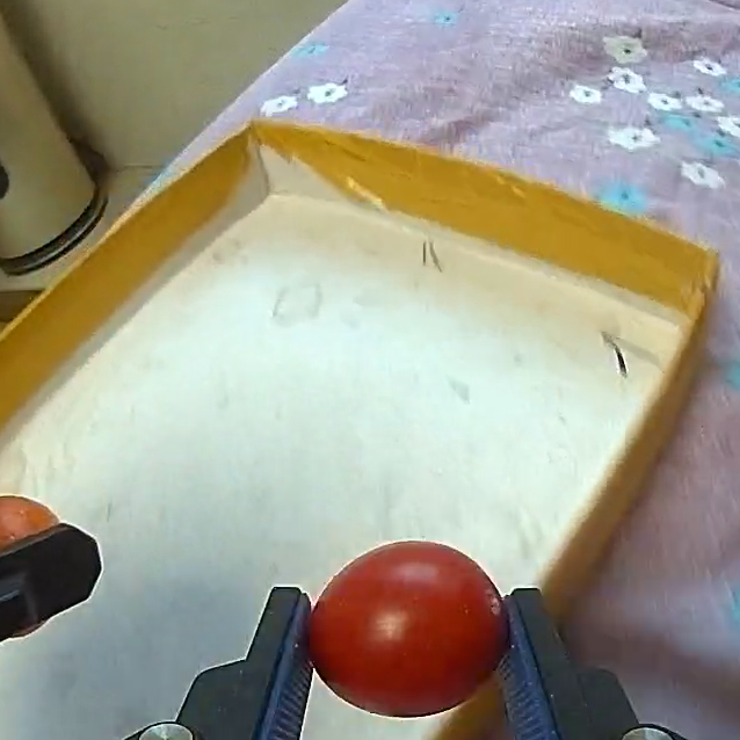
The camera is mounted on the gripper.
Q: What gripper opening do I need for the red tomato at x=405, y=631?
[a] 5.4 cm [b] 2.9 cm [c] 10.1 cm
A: [b] 2.9 cm
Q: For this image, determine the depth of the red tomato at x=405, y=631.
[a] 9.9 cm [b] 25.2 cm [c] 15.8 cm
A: [a] 9.9 cm
